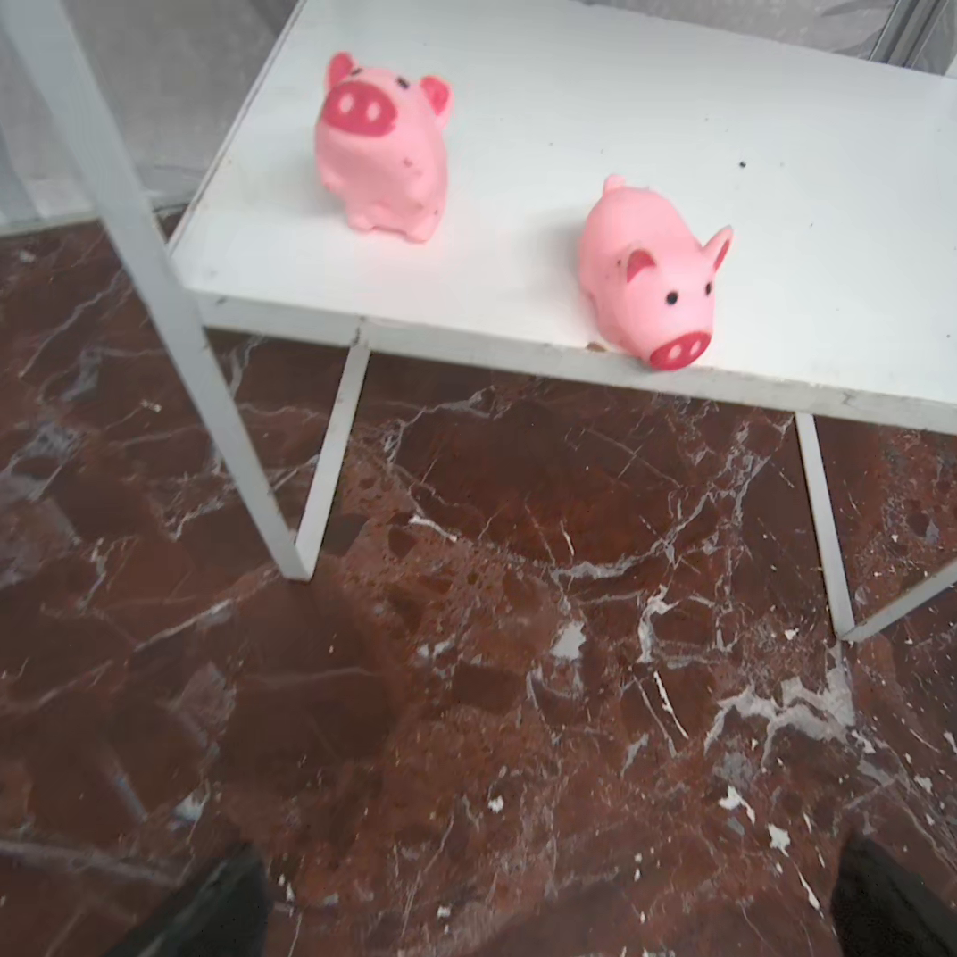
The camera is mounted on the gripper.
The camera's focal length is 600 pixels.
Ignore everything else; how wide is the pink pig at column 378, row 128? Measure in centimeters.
Approximately 3.1 centimeters.
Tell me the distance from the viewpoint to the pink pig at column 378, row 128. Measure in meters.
Approximately 0.137 meters.
